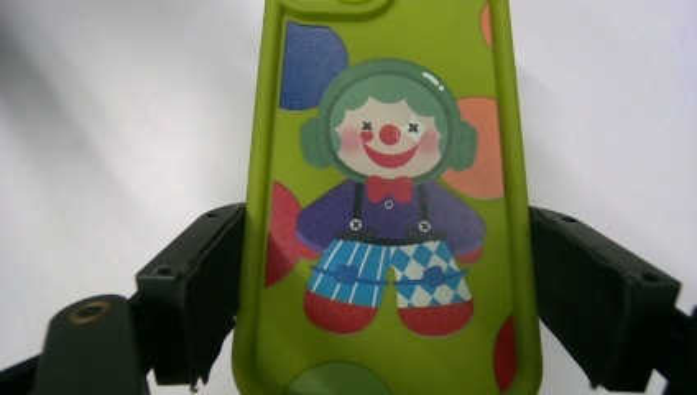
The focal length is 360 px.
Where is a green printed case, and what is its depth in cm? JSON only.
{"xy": [388, 288], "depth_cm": 7.8}
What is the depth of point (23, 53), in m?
0.18
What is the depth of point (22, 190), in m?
0.16
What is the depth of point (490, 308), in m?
0.08
